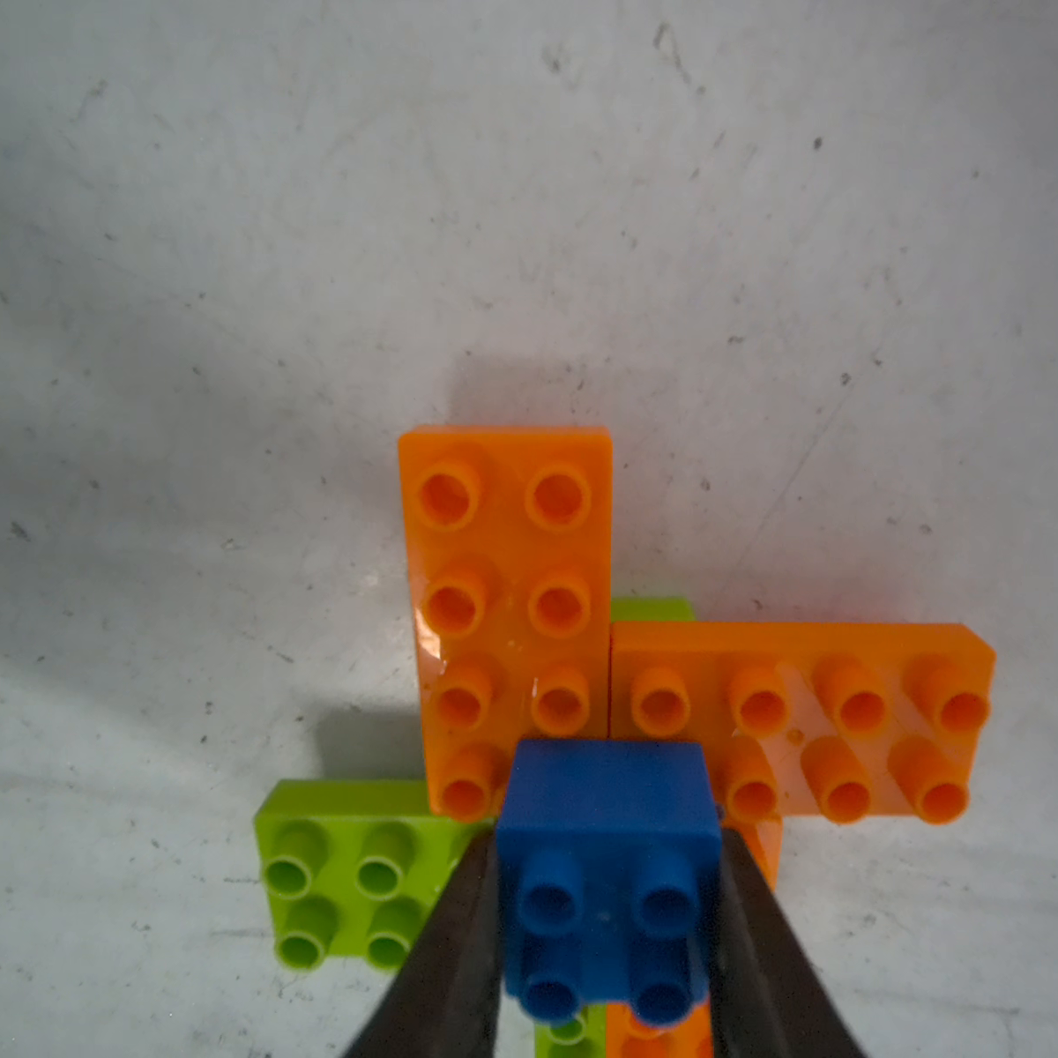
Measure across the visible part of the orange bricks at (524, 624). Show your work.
Physical size ~ 3.0 cm
Edge pixels: (414, 624), (609, 624)
Apparent size = 609 - 414 = 195 px
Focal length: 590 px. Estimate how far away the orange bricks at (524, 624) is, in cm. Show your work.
Distance = focal length * physical size / apparent size = 590 * 3.0 / 195 = 9.1 cm
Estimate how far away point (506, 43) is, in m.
0.088
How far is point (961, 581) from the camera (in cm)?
11.3
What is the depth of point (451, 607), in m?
0.092
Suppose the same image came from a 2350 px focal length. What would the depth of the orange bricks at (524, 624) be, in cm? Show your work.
Distance = focal length * physical size / apparent size = 2350 * 3.0 / 195 = 36.2 cm
